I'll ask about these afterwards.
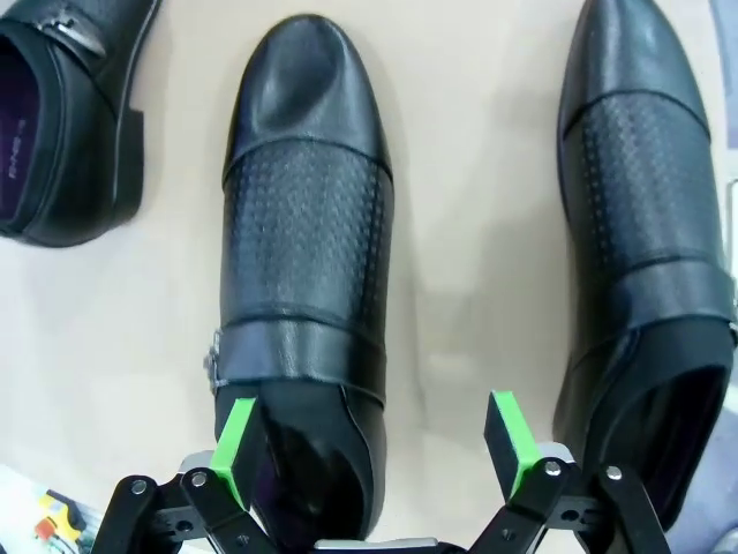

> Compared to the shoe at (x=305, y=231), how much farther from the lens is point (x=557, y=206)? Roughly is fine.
3 cm
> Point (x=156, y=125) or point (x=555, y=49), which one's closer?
Point (x=555, y=49)
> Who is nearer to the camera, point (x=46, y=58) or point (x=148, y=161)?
Point (x=46, y=58)
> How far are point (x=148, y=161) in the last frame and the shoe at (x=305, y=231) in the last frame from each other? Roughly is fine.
14 cm
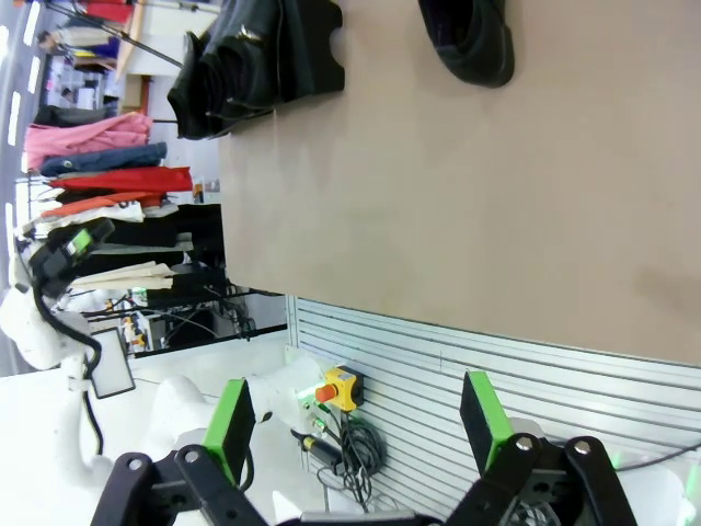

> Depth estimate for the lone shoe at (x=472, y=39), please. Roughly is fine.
33 cm
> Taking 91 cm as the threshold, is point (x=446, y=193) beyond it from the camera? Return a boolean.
False
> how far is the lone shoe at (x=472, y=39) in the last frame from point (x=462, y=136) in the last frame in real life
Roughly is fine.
14 cm
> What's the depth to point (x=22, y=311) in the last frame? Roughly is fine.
55 cm
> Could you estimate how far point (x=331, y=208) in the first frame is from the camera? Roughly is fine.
17 cm
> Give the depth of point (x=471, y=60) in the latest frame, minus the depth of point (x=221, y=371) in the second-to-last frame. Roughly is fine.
19 cm
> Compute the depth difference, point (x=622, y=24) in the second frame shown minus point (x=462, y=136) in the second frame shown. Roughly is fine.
-18 cm
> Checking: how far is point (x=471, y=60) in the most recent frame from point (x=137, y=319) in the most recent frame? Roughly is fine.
344 cm
